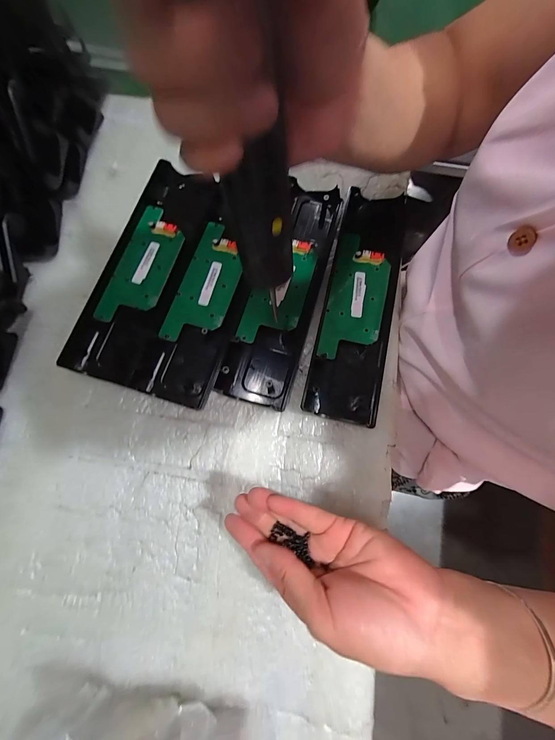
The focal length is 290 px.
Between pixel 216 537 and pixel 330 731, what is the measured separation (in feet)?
0.51

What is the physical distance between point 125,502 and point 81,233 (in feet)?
0.94

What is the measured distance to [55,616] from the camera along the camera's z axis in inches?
9.12

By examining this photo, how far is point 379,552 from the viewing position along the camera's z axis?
183 millimetres

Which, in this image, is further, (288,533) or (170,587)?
(170,587)

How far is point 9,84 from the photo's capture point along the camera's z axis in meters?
0.27

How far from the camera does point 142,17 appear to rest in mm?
88

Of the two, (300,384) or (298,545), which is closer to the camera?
(298,545)

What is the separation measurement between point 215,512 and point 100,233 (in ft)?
1.04

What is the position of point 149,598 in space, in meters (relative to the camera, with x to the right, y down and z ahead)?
(-0.102, 0.182, 0.232)

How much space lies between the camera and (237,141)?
0.12 metres

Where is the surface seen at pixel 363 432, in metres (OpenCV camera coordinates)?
(0.079, 0.058, 0.268)

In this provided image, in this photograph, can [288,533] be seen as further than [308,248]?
No

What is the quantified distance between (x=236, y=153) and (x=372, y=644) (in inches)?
9.52

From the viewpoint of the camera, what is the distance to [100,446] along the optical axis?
0.26 meters

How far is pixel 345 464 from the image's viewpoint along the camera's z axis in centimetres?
26.0

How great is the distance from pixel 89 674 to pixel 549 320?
378 millimetres

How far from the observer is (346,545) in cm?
19.4

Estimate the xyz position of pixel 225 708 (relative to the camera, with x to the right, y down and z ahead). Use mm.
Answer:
(-38, 249, 215)

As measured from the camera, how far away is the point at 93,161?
1.109 ft

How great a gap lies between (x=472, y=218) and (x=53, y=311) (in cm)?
36.7
